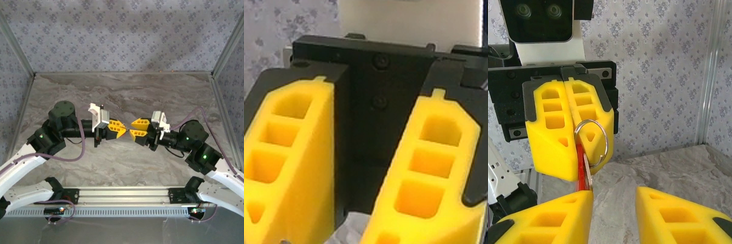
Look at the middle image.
more distant of the point at [269, 97] / the point at [481, 198]	the point at [269, 97]
distance from camera to the point at [277, 50]	72.2 cm
depth of the point at [264, 198]	11.8 cm
sensor-to-point at [477, 86] distance	14.4 cm
the point at [264, 198] distance from the point at [269, 97]	3.7 cm
the point at [427, 227] depth (from camera)	11.0 cm
